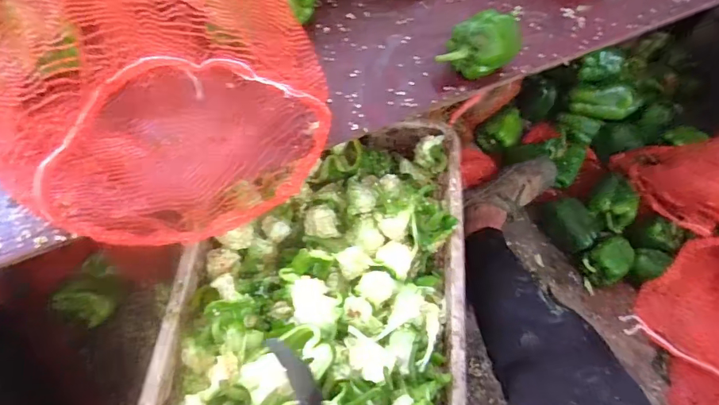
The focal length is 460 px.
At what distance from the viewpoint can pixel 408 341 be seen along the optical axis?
544mm

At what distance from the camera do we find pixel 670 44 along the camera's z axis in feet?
3.53

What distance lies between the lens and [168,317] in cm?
53.8

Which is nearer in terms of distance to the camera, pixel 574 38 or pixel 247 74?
pixel 247 74

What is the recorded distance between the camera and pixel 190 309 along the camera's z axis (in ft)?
1.91

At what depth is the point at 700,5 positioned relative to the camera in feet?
2.51

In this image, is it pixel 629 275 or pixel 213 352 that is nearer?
pixel 213 352

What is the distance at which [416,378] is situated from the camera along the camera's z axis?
0.53 m

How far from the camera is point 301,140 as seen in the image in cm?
59.1

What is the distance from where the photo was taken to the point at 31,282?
2.508 feet

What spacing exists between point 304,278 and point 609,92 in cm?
77.0

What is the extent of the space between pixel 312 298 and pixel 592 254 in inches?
23.06

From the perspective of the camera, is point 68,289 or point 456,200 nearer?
point 456,200

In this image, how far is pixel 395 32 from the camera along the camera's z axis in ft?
2.25

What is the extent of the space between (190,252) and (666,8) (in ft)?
2.73

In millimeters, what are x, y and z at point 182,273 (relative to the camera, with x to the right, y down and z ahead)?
(-217, 87, 562)

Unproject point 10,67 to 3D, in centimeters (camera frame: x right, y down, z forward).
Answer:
(-39.1, -15.1, 51.4)

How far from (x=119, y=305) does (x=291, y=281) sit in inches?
17.28

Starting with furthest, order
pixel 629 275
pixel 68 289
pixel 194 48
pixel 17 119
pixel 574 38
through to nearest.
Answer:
1. pixel 629 275
2. pixel 68 289
3. pixel 574 38
4. pixel 194 48
5. pixel 17 119

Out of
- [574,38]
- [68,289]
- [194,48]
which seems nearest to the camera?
[194,48]

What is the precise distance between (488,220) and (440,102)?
1.076ft

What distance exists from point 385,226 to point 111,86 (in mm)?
380

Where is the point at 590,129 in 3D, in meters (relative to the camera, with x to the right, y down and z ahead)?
(0.504, -0.160, 0.993)
